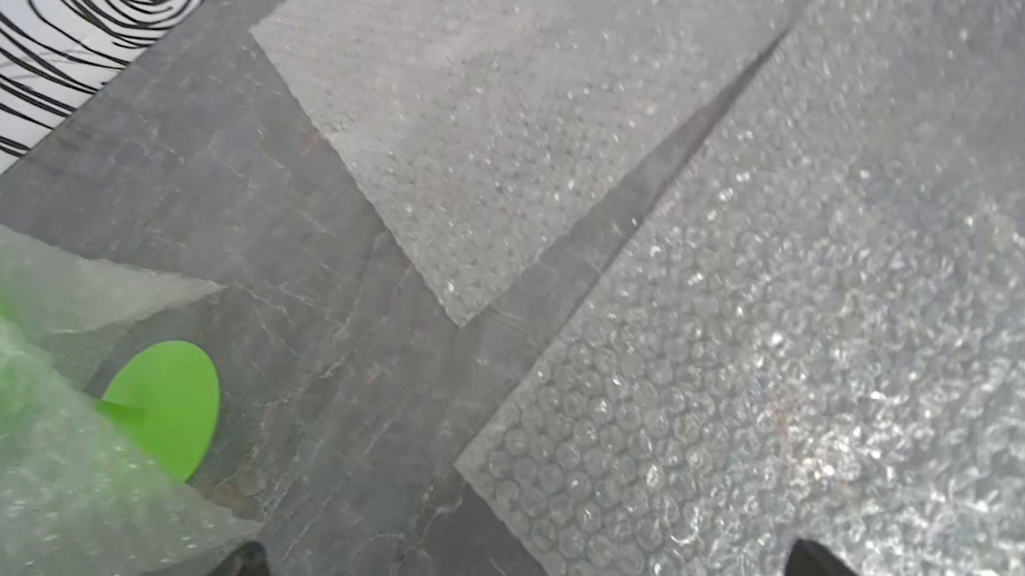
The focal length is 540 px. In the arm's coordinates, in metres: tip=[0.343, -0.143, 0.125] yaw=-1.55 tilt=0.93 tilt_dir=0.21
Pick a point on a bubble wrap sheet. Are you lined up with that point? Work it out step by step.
Bubble wrap sheet: pixel (556, 1)
Where the gripper would land, going straight down: (603, 538)
Error right in the image: about -0.010 m
Error up in the image: about 0.243 m
Image right, in the arm's axes = (cos(yaw), sin(yaw)) = (cos(-1.55), sin(-1.55)) = (0.021, -1.000)
Image up, in the arm's axes = (-sin(yaw), cos(yaw)) = (1.000, 0.021)
Move = error right * image right + error up * image up = -0.010 * (0.021, -1.000) + 0.243 * (1.000, 0.021) = (0.243, 0.015) m
Goal = tip + move = (0.343, -0.143) + (0.243, 0.015) = (0.586, -0.128) m
Distance to move = sqrt(0.243^2 + 0.015^2) = 0.243 m
Lined up (within 0.02 m)? 0.243 >= 0.02, so no
